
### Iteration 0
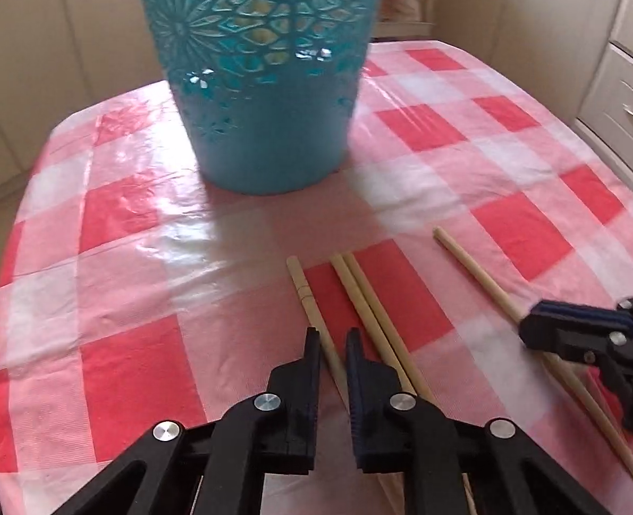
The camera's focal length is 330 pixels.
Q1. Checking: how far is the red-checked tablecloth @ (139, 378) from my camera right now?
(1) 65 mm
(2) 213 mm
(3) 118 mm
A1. 3

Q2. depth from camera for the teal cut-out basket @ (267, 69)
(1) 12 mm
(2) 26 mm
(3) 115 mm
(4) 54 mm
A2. 3


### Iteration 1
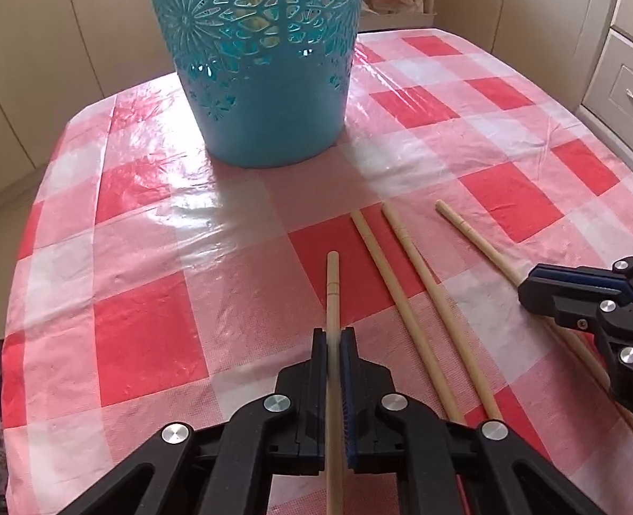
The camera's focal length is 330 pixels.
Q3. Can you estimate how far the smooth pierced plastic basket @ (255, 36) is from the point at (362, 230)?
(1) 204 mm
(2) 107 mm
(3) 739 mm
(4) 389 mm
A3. 2

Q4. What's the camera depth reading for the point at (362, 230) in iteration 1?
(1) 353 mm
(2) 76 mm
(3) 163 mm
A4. 3

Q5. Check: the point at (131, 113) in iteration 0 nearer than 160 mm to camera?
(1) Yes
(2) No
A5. 2

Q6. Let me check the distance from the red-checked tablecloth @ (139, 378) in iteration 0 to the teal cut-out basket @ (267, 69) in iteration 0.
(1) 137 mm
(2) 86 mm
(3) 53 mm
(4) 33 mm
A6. 1

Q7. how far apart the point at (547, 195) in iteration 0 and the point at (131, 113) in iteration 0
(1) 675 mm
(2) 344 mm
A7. 2

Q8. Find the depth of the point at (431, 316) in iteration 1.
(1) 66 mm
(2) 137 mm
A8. 2

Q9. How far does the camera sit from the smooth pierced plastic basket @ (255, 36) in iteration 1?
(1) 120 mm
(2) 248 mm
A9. 1

